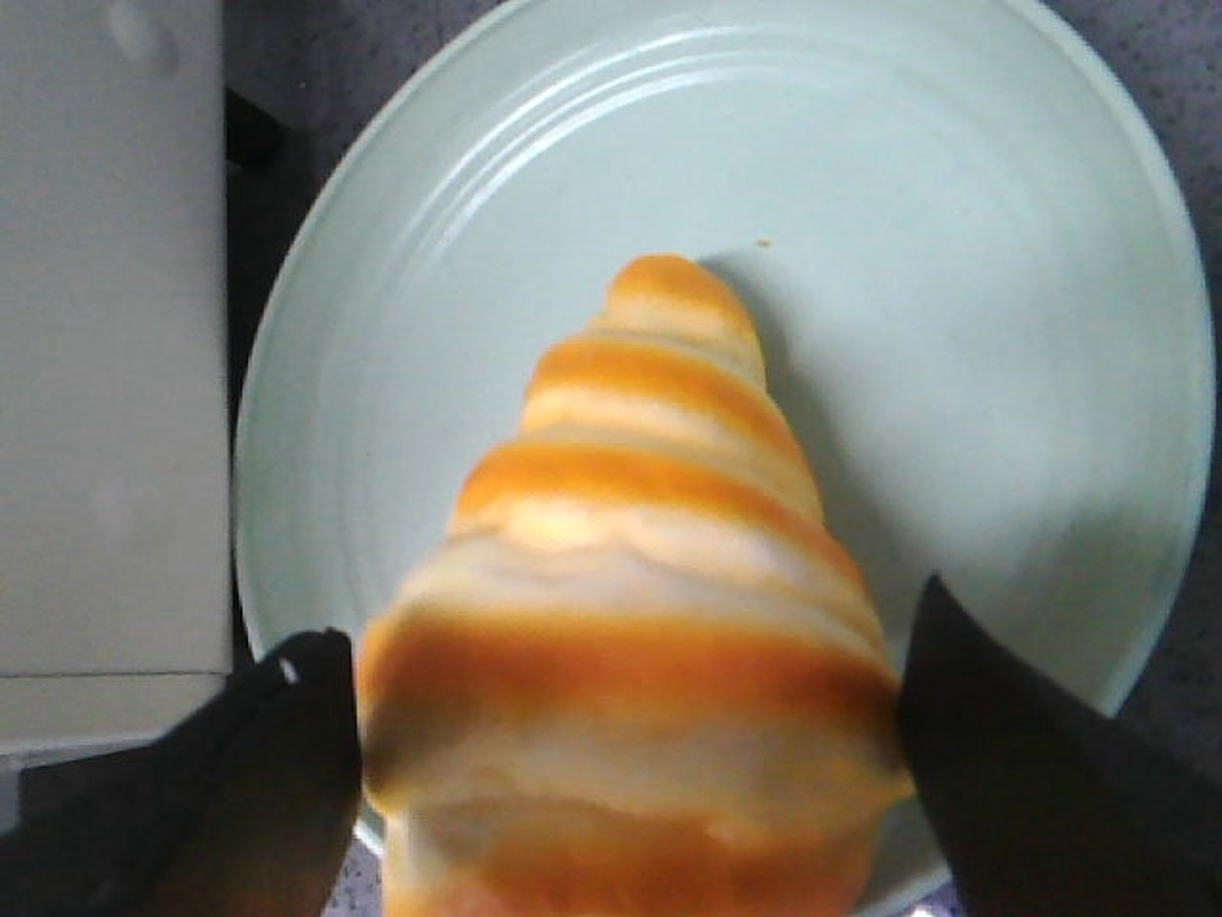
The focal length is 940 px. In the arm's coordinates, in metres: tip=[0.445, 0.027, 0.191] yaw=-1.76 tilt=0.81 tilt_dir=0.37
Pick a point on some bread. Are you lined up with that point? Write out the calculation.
Bread: at (625, 688)
Spot straight below the gripper: (629, 694)
Gap right in the image ≈ 0.003 m
Gap up in the image ≈ 0.000 m
Image right, in the arm's axes = (cos(yaw), sin(yaw)) = (cos(-1.76), sin(-1.76)) = (-0.188, -0.982)
Image up, in the arm's axes = (-sin(yaw), cos(yaw)) = (0.982, -0.188)
Move = gap right × image right + gap up × image up = 0.003 × (-0.188, -0.982) + 0.000 × (0.982, -0.188) = (-0.001, -0.003) m
New position = tip + move = (0.445, 0.027) + (-0.001, -0.003) = (0.444, 0.024) m
Length of the move = √((-0.001)² + (-0.003)²) = 0.003 m
Lined up (within 0.02 m)? 0.003 < 0.02, so yes
